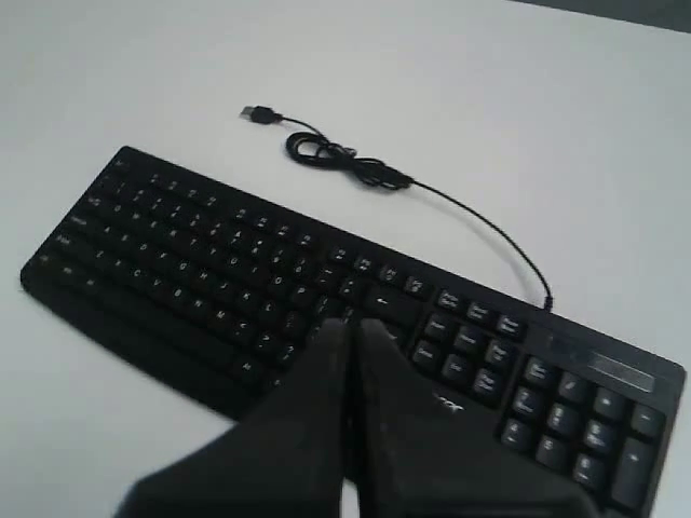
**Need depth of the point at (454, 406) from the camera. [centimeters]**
Around 31.2 cm.

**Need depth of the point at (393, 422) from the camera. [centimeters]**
Around 7.4 cm.

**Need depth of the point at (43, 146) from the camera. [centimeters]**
Around 50.1 cm.

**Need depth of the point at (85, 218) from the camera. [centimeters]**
Around 42.4 cm.

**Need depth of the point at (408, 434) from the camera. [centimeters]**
Around 7.0 cm.

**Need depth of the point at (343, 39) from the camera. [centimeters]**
Around 52.0 cm.

